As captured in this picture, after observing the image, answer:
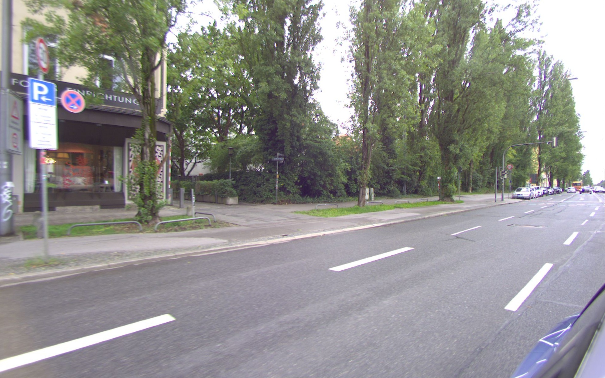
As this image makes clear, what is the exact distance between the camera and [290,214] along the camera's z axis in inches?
597

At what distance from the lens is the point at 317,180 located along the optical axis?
79.8ft

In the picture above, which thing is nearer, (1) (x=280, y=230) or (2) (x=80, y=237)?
(2) (x=80, y=237)

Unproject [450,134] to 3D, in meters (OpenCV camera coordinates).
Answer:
(12.49, -3.99, 25.73)

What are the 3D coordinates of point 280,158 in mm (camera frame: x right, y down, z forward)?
(-1214, -1743, 21051)

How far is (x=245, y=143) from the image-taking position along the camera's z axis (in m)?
24.2

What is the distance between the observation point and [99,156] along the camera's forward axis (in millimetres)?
20857

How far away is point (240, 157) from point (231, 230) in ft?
47.9

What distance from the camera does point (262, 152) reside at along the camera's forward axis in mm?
21964

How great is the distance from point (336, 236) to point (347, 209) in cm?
834

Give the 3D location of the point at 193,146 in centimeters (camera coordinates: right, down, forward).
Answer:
(-1433, -512, 4268)

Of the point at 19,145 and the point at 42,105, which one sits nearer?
the point at 42,105

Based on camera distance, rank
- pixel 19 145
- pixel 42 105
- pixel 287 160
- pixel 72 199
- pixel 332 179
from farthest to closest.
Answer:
pixel 332 179
pixel 287 160
pixel 72 199
pixel 19 145
pixel 42 105

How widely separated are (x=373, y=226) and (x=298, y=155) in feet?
36.3

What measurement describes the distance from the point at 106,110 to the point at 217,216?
681 centimetres

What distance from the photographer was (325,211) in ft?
55.5

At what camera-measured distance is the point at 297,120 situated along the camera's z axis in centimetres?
1830

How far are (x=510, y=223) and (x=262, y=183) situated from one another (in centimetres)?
1507

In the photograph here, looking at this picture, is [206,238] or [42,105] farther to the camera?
[206,238]

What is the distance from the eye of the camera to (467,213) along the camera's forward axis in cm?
1733

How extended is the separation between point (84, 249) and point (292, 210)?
432 inches

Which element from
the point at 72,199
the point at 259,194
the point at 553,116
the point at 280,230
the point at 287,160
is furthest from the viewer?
the point at 553,116

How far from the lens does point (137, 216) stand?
10663 millimetres
